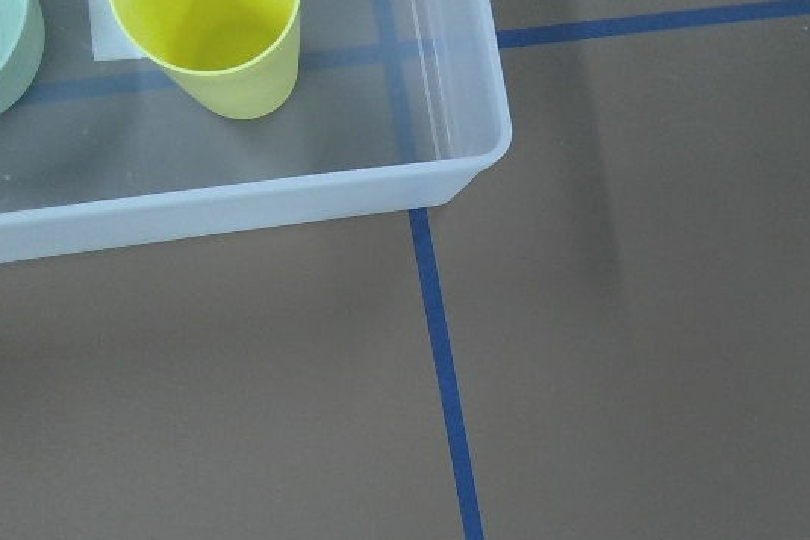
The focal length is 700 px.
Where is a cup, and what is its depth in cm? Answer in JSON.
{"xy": [223, 35], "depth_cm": 36.3}
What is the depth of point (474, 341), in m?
0.374
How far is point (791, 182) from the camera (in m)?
0.401
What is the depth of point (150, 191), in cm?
35.7
